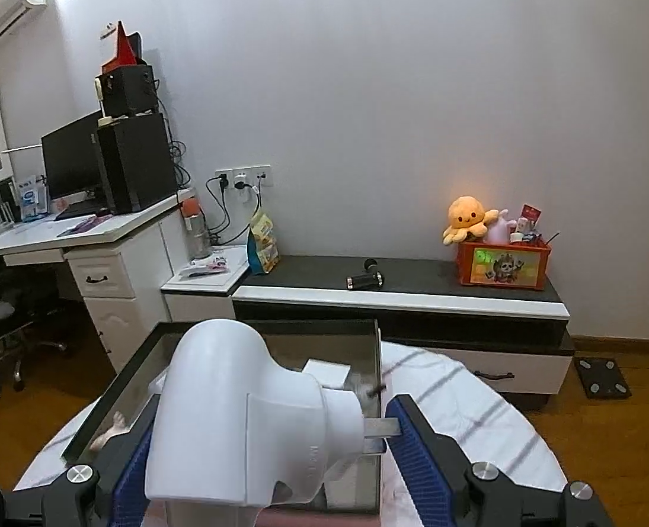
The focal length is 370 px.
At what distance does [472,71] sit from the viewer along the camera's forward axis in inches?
43.64

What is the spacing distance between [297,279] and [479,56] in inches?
42.78

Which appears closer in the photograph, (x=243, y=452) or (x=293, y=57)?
(x=243, y=452)

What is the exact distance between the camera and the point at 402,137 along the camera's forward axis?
50.07 inches

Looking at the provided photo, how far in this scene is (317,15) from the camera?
1135 mm

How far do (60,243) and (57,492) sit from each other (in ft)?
4.715

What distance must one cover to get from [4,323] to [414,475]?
2011 millimetres

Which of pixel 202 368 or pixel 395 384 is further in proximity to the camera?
pixel 395 384

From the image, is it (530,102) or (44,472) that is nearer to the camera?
(44,472)

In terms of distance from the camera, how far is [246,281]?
135.1 centimetres

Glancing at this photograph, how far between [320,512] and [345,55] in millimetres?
1356

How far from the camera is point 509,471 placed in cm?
26.1

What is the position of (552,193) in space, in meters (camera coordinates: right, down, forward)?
(0.890, -0.295, 1.204)

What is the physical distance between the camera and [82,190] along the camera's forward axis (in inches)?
57.77

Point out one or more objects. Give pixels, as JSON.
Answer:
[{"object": "white box", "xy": [326, 370]}, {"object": "dark rectangular glass tray", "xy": [366, 470]}]

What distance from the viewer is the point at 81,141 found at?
1354 mm

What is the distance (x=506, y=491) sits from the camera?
0.061 metres

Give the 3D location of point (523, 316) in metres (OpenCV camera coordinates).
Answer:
(0.636, 0.147, 1.029)
